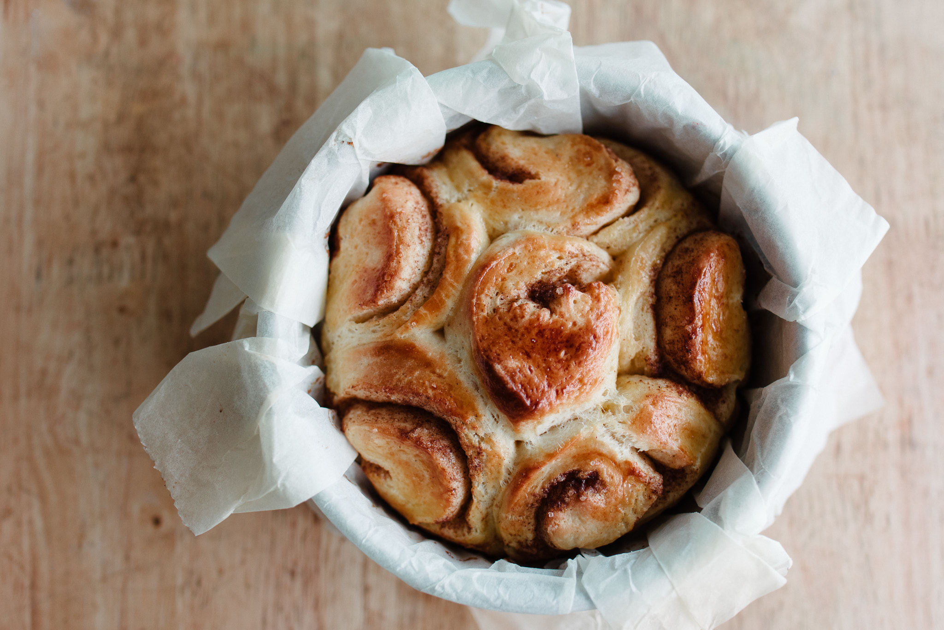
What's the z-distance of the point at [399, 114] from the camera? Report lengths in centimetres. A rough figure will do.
38 cm
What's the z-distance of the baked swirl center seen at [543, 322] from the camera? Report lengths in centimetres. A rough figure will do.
37 cm
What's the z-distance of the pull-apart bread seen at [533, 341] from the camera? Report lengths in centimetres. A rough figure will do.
37 cm
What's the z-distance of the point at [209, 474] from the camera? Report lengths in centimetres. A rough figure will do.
38 cm
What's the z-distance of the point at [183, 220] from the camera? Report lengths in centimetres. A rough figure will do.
48 cm
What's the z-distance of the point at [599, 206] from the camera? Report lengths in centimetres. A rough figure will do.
39 cm
